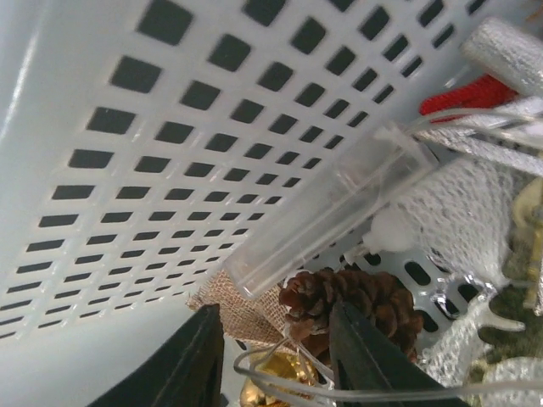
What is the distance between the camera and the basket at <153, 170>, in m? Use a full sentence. In camera coordinates, the basket at <153, 170> has a depth of 0.078 m.
